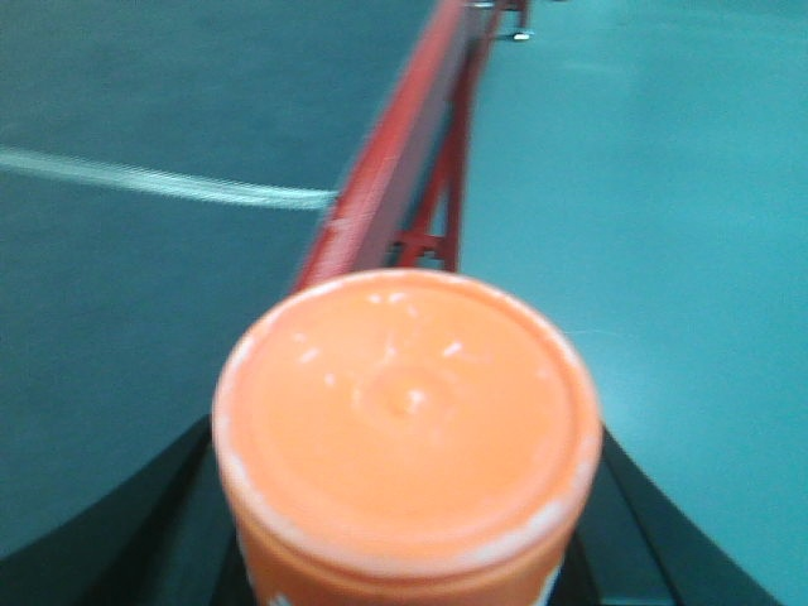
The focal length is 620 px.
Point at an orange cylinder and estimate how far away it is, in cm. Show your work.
Position in the image: (404, 417)
Edges: (213, 437), (601, 437)
Size in the image = 601 − 213 = 388 px
Actual size ≈ 5.2 cm
Distance from the camera = focal length × actual size ÷ size in the image = 620 × 5.2 ÷ 388 = 8.3 cm
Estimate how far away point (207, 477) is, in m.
0.101
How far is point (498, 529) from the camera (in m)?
0.073
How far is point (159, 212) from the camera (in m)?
0.574
